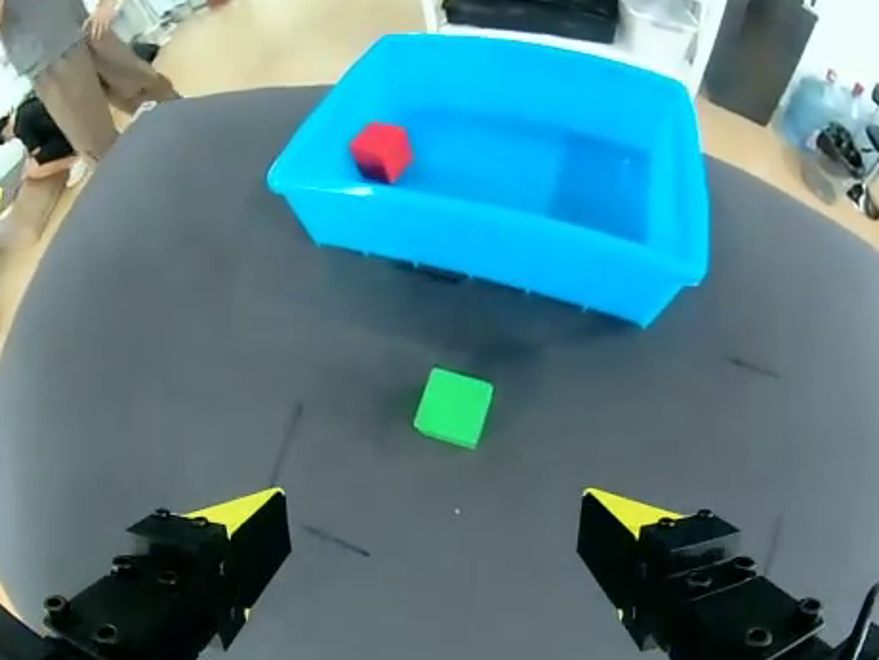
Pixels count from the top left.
Input: Ranking the objects by how close they appear to the image's bottom edge, closest first, does the green cube at <454, 407> rank above the red cube at <382, 151>?
(a) yes (b) no
Output: (a) yes
Input: In pixel coordinates with the origin at the top-left and y increasing downward, which has the larger y value: the red cube at <382, 151> or the green cube at <454, 407>?
(a) the red cube (b) the green cube
Output: (b) the green cube
